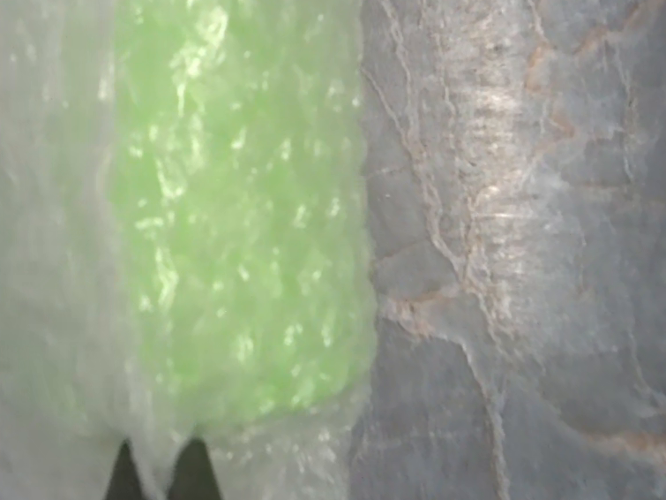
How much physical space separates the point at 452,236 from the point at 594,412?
0.060 meters

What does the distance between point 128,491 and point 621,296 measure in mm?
158

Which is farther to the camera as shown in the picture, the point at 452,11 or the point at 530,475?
the point at 530,475

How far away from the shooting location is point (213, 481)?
0.086 metres

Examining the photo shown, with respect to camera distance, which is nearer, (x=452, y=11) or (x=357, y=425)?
(x=452, y=11)

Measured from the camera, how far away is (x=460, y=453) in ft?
0.669

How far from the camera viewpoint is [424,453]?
7.98 inches

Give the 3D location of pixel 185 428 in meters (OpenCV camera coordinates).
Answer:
(-0.026, 0.029, 0.108)

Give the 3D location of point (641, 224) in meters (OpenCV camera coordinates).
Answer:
(0.079, -0.009, 0.196)

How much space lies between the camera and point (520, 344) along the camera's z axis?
199 mm

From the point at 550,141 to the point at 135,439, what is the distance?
0.464 ft

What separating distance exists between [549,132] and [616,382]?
6.7 cm

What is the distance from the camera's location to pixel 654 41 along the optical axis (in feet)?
0.611

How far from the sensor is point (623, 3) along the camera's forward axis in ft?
0.600

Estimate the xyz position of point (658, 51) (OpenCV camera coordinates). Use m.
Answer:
(0.083, -0.052, 0.187)

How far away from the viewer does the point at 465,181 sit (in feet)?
0.614

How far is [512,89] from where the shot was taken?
0.184 meters

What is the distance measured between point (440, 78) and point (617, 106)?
0.046m

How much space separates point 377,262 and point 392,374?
1.23 inches

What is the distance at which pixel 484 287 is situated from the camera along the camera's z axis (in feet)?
0.637
